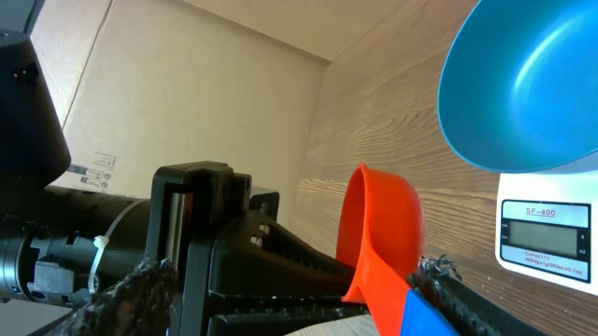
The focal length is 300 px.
1. Measure the gap from the fingertips to the white scale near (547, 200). In cm, please. Roughly is fine.
25 cm
